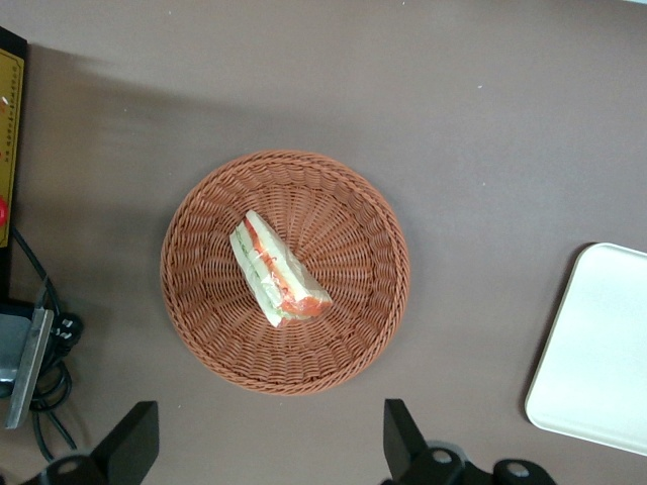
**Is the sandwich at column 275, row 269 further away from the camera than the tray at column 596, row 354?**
no

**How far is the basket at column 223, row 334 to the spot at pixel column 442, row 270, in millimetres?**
about 297 millimetres

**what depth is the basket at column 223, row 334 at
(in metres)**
about 0.506 metres

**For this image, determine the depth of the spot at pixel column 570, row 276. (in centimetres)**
about 51.4 centimetres

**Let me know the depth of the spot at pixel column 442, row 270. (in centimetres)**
about 51.6 centimetres

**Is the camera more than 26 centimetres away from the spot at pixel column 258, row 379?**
yes

